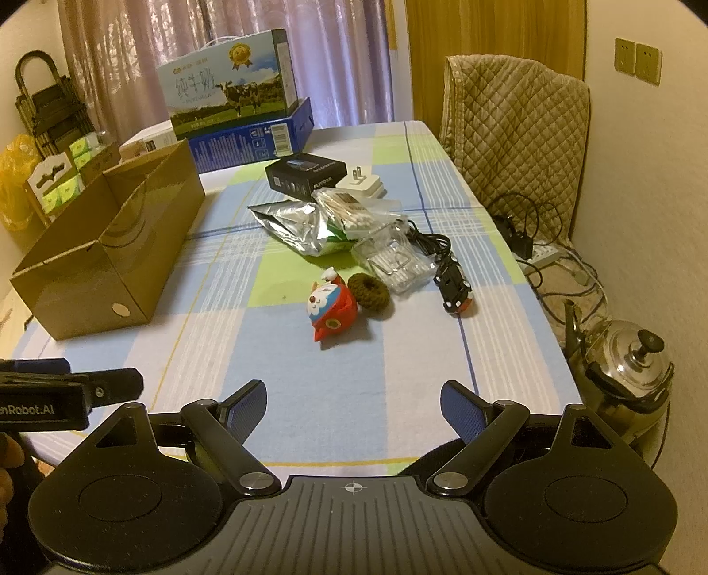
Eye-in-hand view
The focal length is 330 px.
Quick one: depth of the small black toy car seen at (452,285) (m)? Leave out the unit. 0.309
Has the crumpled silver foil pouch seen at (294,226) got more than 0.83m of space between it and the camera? no
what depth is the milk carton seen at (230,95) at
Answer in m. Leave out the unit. 0.548
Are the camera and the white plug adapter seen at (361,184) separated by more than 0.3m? yes
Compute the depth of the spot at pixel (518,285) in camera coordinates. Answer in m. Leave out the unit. 0.328
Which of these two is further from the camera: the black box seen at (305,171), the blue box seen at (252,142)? blue box
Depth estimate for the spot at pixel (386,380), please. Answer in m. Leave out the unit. 0.271
